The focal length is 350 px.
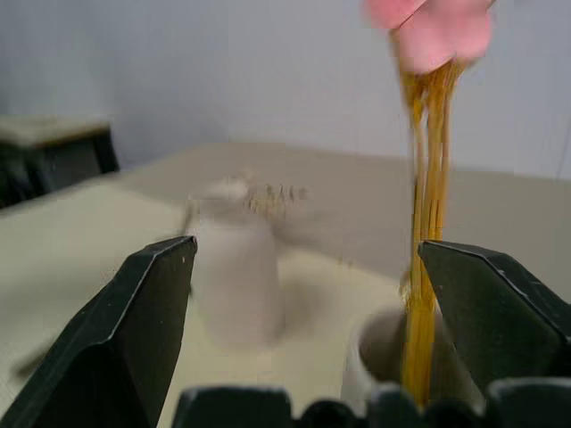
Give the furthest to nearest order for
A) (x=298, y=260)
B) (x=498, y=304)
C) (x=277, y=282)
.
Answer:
1. (x=298, y=260)
2. (x=277, y=282)
3. (x=498, y=304)

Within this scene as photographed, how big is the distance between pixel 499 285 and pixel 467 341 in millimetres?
19

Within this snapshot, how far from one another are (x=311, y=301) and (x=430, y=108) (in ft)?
0.922

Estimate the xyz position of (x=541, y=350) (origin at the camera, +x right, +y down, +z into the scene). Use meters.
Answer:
(0.045, 0.024, 0.060)

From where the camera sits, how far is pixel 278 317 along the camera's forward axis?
12.22 inches

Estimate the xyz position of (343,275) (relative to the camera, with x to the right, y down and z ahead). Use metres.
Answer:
(0.072, 0.073, 0.414)

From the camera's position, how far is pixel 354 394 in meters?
0.132

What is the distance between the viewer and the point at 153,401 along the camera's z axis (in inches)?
2.73

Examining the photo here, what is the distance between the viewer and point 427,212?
0.447 feet

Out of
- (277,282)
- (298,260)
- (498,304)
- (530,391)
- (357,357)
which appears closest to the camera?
(530,391)

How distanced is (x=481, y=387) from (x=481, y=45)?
0.342ft

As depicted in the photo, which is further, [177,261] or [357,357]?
[357,357]

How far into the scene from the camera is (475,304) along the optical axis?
7.7 centimetres

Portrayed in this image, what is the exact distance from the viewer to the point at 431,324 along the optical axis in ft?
0.462

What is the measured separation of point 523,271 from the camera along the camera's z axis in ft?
0.232

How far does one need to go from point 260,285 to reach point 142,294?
0.219 m

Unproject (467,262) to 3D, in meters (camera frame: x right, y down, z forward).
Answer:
(0.042, 0.011, 0.079)

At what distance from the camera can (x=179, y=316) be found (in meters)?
0.088

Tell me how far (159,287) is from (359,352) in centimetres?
9.9

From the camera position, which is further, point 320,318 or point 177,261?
point 320,318

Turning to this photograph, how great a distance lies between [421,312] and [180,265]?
0.100 metres

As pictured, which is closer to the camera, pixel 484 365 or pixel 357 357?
pixel 484 365

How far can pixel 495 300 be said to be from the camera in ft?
0.231
